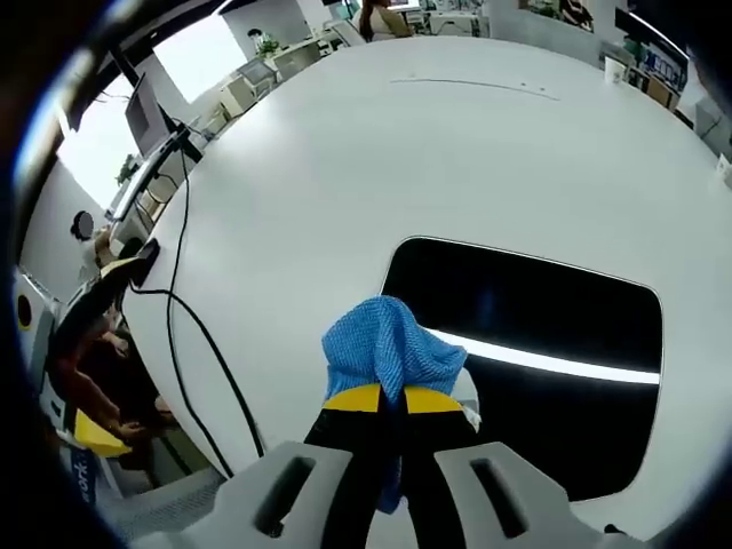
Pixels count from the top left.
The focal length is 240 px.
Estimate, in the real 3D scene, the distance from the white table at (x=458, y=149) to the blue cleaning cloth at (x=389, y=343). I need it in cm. ~20 centimeters.
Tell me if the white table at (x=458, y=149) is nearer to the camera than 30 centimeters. Yes.
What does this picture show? A wrist or hand-held gripper holds a blue cloth over a white table with a glossy black rounded panel on it, in an office-like room.
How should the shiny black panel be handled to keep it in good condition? Gently, without scratching the surface
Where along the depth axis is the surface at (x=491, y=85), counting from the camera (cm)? ~27 centimeters.
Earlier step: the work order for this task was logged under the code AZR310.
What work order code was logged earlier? The work order code logged earlier was AZR310.
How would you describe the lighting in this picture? Bright, with overexposed windows
